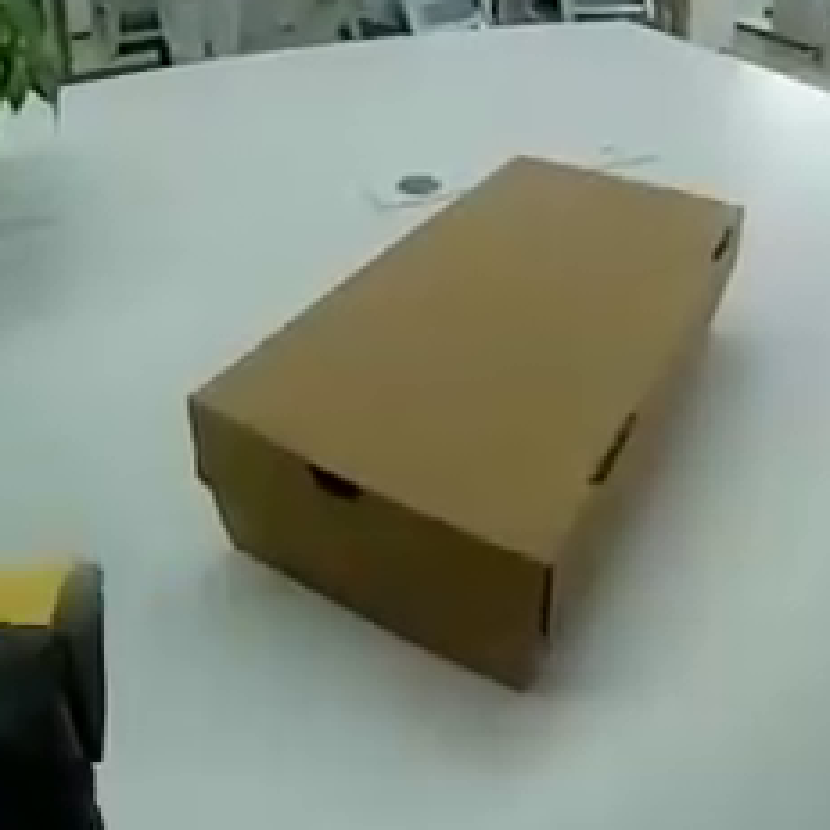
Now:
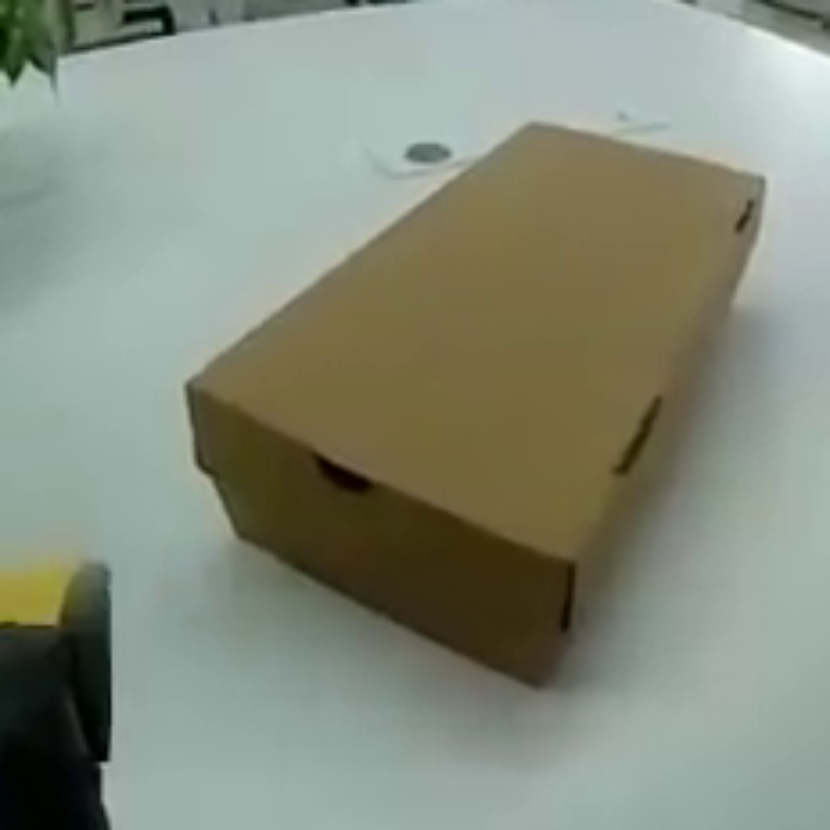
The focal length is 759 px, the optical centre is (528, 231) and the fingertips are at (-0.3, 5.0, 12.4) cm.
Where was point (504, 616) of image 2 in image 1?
[485, 620]
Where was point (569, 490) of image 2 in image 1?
[546, 499]
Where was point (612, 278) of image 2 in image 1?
[593, 304]
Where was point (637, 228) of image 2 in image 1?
[619, 256]
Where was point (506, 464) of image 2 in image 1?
[488, 475]
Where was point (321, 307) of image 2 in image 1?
[316, 329]
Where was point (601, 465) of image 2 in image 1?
[576, 475]
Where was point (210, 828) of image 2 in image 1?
[202, 825]
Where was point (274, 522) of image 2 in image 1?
[268, 531]
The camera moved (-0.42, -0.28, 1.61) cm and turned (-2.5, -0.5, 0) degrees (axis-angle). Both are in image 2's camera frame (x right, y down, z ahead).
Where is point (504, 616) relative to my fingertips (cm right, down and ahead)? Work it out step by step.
In image 1: (485, 620)
Lens distortion: too large to triangulate
Depth ≈ 23.1 cm
Right of the camera ≈ -0.8 cm
Down from the camera ≈ 12.9 cm
Offset = (right, down, depth) - fingertips = (-0.8, 12.9, 23.1) - (-0.3, 5.0, 12.4) = (-0.5, 7.9, 10.7) cm
Between the fingers? no
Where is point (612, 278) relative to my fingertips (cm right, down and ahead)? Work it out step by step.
In image 1: (593, 304)
Lens distortion: small
Corrected for the turn = (593, 304) rotated by (2.5, 0.5, 0) degrees = (599, 271)
Parallax in x = 599 - 612 = -13 px
Pixels from centre = 599 - 528 = 71 px
Depth = (focal length · move right - pixels from centre · move ahead) / parallax = (759 · (-0.42) - 71 · 1.61) / (-13) = (-318.78 - 114.31) / (-13) = -433.09 / (-13) = 33.3 cm
Right of the camera = (x - centre x) · depth / focal length = (612 - 528) · 33.3 / 759 = 3.7 cm
Down from the camera = (y - centre y) · depth / focal length = (278 - 231) · 33.3 / 759 = 2.1 cm
Offset = (right, down, depth) - fingertips = (3.7, 2.1, 33.3) - (-0.3, 5.0, 12.4) = (4.0, -2.9, 20.9) cm
Between the fingers? no
